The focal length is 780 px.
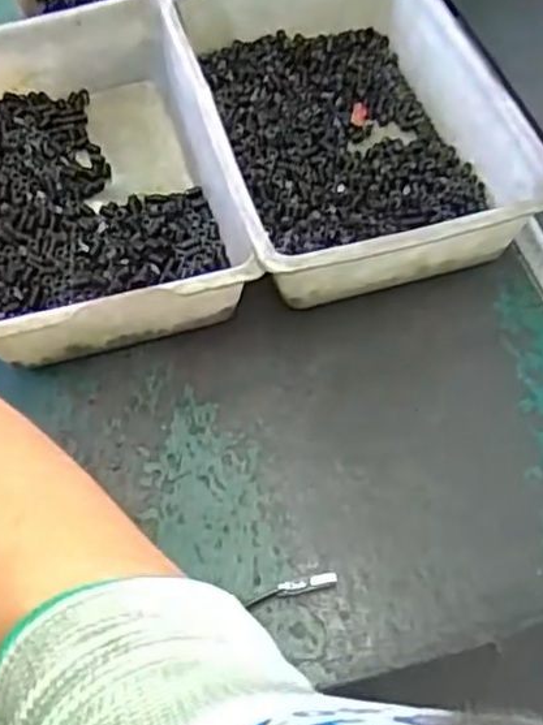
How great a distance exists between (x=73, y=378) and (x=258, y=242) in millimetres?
110

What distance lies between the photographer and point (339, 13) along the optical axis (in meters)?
0.45

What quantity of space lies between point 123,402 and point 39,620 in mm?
206

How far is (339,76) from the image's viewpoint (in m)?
0.45

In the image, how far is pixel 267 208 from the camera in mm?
387

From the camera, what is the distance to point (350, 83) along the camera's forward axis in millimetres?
444

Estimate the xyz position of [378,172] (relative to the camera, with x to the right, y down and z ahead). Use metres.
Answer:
(0.055, -0.098, 0.407)

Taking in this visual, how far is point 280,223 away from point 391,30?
156mm

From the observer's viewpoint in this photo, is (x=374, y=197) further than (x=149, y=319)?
Yes

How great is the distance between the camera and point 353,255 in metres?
0.33

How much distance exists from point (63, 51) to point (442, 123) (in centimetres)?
21.3

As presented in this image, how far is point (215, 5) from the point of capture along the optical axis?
43.4 centimetres

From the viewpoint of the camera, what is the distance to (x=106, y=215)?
0.39 metres

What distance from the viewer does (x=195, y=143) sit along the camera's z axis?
0.41 meters

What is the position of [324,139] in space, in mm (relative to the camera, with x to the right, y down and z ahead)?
(28, -118, 417)

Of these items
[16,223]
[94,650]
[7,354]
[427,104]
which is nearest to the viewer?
[94,650]

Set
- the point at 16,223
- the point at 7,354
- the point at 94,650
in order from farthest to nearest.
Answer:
the point at 16,223
the point at 7,354
the point at 94,650

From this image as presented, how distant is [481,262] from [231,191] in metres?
0.13

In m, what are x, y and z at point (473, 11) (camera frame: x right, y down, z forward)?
(0.158, -0.276, 0.620)

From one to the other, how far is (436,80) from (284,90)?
83mm

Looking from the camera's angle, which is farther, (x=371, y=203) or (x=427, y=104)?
(x=427, y=104)

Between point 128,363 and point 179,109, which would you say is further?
point 179,109

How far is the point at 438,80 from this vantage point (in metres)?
0.43
